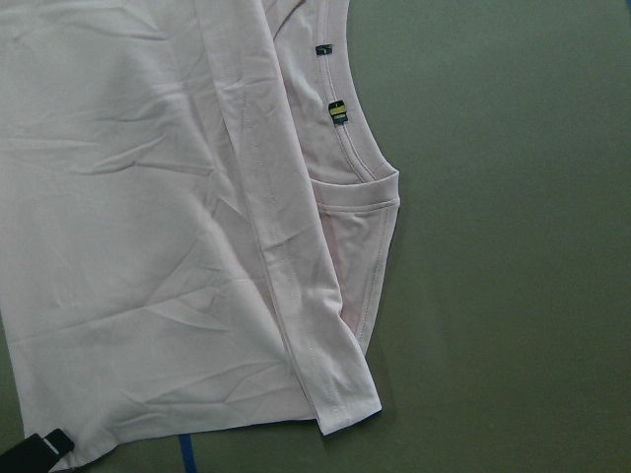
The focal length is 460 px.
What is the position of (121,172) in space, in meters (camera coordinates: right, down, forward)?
(-0.161, -0.051, 0.376)

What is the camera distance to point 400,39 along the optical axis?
1.113 feet

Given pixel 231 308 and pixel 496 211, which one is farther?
pixel 231 308

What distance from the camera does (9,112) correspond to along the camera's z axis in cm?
39.7

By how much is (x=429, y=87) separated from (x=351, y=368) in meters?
0.215

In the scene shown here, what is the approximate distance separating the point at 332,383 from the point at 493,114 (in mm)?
228

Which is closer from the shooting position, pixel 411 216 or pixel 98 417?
pixel 411 216

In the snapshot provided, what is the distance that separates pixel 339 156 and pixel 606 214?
0.621ft

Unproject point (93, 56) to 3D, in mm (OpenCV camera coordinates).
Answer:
(-189, -151, 384)

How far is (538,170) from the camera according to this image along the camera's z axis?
1.046ft

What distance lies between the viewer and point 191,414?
359 mm

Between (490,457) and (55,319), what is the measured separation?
0.357 meters

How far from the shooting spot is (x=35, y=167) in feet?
1.281

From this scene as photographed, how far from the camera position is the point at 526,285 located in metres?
0.318

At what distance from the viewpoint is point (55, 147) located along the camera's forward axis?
0.387 meters

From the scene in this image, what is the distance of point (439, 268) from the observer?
32.9cm

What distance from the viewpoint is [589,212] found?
0.312m

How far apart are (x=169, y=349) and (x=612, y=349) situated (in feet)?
1.059

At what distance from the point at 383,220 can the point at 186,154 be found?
0.165 m

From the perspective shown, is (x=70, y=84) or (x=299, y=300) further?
(x=70, y=84)

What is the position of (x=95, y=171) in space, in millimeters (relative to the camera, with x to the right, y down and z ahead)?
(-185, -53, 380)
